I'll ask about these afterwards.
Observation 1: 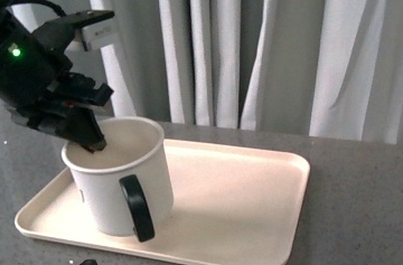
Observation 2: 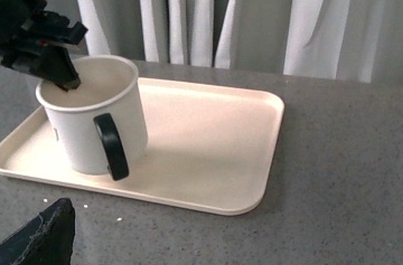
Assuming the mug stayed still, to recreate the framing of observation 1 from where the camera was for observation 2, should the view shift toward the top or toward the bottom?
Toward the top.
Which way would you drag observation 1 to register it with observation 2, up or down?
Up.
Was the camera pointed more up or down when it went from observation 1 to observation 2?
Down.
